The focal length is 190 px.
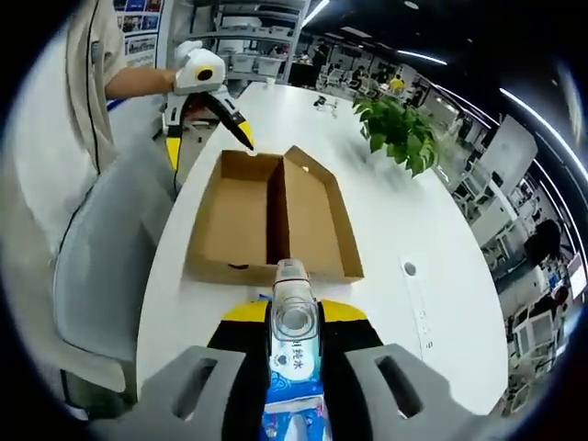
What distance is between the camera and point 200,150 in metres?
1.82

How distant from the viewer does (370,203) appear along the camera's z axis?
0.56 meters

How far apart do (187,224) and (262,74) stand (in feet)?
7.65

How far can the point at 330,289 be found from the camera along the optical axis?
0.36m

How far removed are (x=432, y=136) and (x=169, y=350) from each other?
0.89 m

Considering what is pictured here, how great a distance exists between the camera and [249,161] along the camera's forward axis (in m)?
0.46

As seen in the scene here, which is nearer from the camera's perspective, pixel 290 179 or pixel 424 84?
pixel 290 179

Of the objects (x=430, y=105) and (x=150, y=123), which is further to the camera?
(x=430, y=105)

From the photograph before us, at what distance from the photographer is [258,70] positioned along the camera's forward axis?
1838 millimetres

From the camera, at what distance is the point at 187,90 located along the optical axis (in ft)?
0.69

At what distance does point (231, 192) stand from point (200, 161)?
175mm

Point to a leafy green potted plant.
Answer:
(400, 129)

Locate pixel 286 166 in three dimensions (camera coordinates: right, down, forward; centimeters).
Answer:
(-2.0, -11.7, 43.7)

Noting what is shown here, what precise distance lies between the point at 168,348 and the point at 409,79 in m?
7.14

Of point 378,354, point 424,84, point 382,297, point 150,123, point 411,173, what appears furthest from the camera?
point 424,84

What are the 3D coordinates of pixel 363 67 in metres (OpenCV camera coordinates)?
(2.191, -4.778, 4.516)

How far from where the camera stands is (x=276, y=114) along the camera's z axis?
87.3cm

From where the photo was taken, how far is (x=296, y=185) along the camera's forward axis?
0.42 m

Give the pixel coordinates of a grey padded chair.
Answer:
(101,266)
